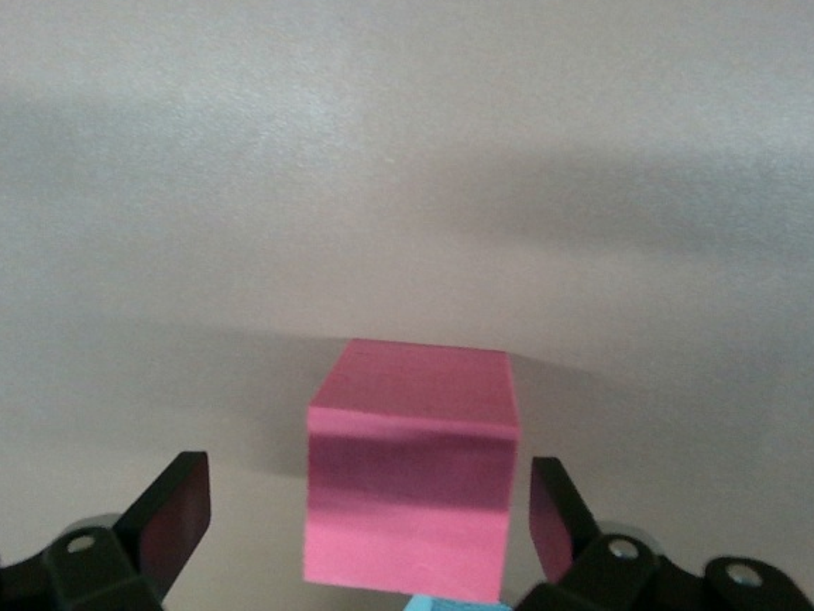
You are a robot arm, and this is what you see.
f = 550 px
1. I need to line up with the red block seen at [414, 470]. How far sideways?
Maybe 0.5 in right.
